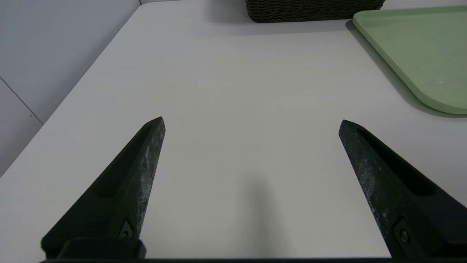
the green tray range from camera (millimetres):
335
